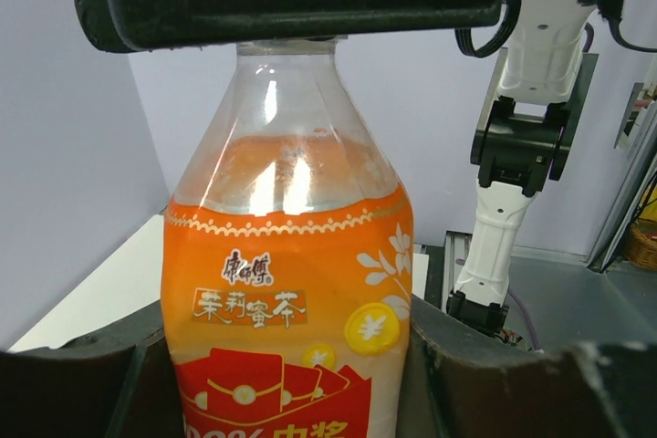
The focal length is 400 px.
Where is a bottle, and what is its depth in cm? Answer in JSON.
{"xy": [286, 274], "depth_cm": 7.9}
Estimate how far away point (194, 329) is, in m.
0.080
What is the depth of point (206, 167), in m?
0.088
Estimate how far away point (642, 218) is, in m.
0.778
